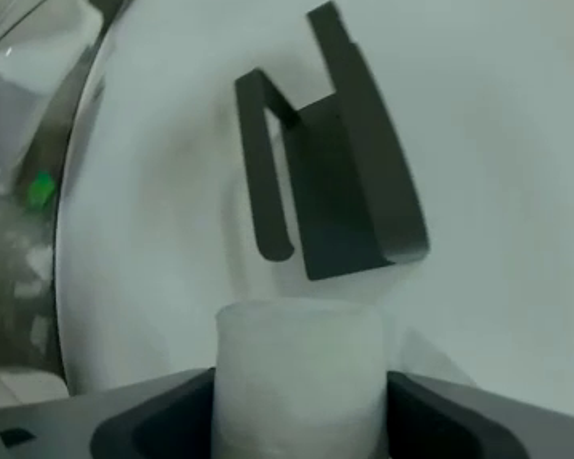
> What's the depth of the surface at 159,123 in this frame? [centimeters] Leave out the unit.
36.3
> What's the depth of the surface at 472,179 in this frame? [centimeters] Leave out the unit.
14.8
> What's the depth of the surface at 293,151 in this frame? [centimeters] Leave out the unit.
21.9
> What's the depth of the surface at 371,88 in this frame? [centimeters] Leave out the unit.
9.7
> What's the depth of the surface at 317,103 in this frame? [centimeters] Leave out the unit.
21.6
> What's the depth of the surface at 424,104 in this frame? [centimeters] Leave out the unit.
17.5
